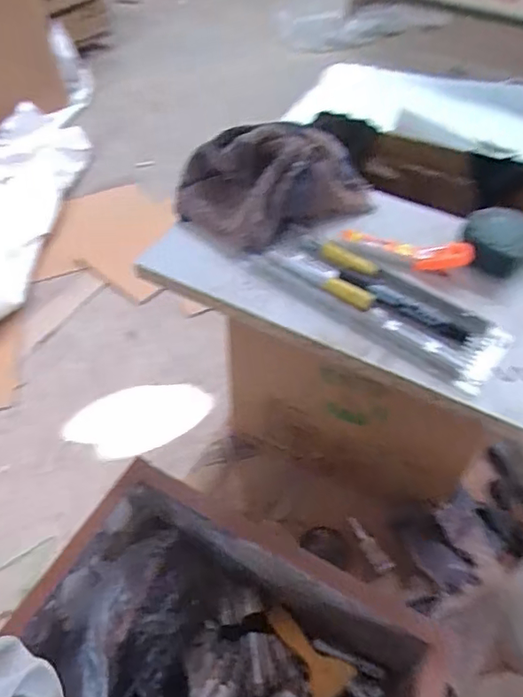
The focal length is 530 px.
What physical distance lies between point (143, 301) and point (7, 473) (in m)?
0.680

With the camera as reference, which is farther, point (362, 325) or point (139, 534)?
point (139, 534)

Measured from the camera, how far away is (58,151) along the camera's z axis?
7.013ft

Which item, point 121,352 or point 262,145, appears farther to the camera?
point 121,352

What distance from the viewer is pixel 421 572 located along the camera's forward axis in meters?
0.658

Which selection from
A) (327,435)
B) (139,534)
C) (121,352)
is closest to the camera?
(139,534)

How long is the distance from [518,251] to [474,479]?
16.23 inches

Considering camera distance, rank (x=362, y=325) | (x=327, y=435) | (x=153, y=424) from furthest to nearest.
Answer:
(x=153, y=424) > (x=327, y=435) > (x=362, y=325)

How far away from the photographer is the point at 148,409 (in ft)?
5.010

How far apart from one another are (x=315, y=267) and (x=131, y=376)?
1.207 m

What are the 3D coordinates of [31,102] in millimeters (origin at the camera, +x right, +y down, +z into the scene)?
(-970, -1039, 2226)

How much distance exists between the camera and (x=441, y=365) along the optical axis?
1.438 feet

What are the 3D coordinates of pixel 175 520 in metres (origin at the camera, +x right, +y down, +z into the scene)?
(-0.096, 0.191, 0.595)

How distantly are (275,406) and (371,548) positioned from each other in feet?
0.727

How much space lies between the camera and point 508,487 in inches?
29.60

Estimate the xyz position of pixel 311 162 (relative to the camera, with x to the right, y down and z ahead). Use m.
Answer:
(0.049, -0.182, 0.517)

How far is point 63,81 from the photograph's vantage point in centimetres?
232.1

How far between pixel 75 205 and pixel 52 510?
1170 millimetres

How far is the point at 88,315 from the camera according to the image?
5.753ft

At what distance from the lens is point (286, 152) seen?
1.708 ft

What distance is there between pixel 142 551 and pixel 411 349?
0.357 metres

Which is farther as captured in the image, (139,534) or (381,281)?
(139,534)

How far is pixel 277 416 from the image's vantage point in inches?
27.82
